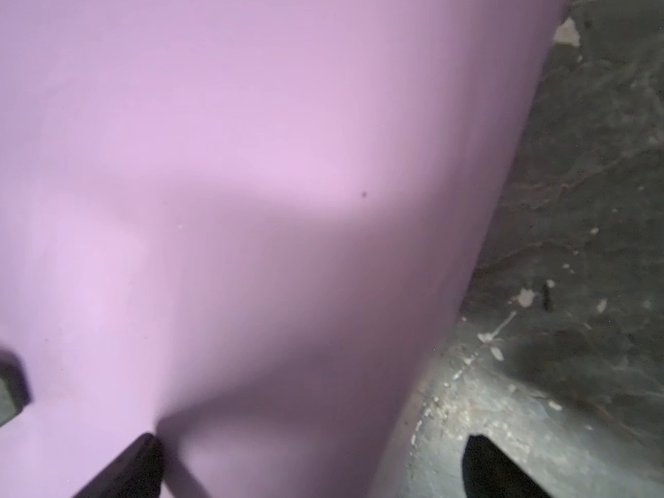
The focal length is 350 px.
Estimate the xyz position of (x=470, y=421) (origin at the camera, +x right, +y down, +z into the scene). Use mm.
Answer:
(49, 58, 126)

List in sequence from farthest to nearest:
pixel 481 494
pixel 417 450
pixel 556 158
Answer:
pixel 417 450 > pixel 556 158 > pixel 481 494

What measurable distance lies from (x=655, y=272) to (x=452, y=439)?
0.264ft

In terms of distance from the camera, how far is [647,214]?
3.86 inches

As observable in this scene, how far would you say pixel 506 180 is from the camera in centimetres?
11.3

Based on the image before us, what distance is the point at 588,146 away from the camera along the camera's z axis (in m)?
0.103

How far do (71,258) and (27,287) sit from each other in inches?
0.71

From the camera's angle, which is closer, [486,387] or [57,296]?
[57,296]

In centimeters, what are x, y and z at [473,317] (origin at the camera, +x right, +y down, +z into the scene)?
(4.9, 2.2, 12.2)

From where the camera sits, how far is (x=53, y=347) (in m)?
0.092

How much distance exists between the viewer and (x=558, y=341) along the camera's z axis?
0.111m

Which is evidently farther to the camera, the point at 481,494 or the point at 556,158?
the point at 556,158

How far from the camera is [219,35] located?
6.3 cm

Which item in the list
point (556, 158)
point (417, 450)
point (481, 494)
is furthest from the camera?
point (417, 450)

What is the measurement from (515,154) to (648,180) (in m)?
0.033

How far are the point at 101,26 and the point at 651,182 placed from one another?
0.449ft

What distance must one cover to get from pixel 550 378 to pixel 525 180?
0.059 metres

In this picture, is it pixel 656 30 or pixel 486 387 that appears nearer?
pixel 656 30

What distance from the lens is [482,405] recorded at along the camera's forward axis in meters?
0.123

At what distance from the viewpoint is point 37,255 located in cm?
8.2

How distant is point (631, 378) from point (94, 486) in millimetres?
140

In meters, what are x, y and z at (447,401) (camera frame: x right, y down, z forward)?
(0.042, 0.053, 0.129)

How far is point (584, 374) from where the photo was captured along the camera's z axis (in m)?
0.108
